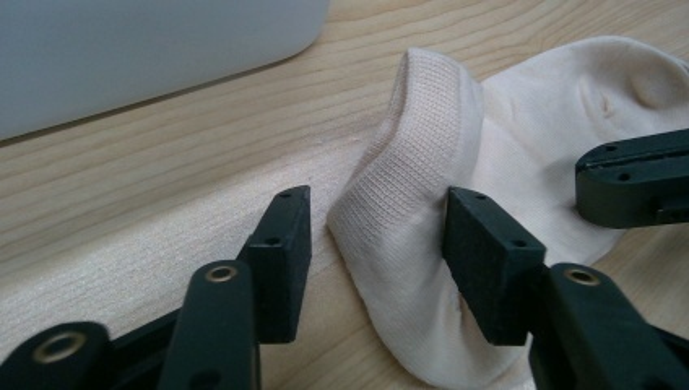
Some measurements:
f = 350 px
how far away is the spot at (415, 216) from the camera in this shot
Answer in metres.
The camera is 0.093 metres from the spot at (415, 216).
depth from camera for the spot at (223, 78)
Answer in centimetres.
Roughly 13.9 centimetres.
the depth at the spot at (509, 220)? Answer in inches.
It's 3.1 inches away.
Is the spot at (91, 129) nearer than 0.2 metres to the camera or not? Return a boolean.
True
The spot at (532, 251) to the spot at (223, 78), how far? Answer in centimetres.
12.4 centimetres
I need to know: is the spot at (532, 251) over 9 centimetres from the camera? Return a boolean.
False
